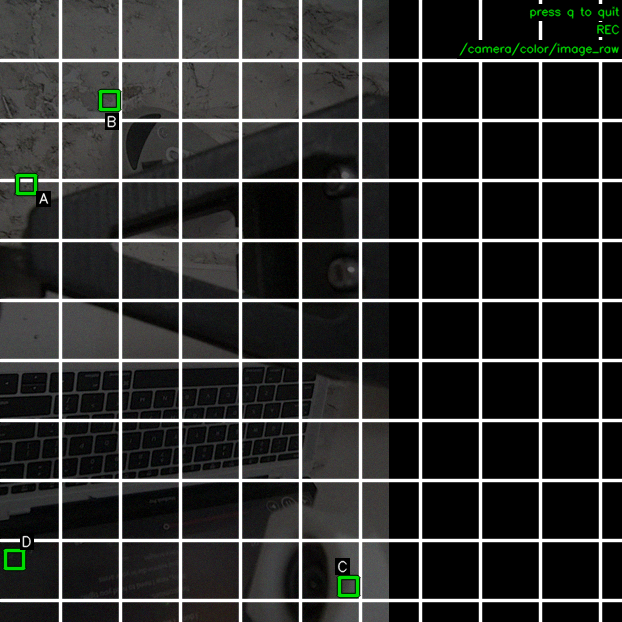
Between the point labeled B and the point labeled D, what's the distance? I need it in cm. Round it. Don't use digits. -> thirty-four centimetres
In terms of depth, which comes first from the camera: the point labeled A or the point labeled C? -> the point labeled C
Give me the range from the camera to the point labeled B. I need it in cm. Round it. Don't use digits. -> thirty centimetres
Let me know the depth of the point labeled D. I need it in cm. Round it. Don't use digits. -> thirty-four centimetres
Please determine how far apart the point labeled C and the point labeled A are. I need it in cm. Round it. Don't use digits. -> twenty-nine centimetres
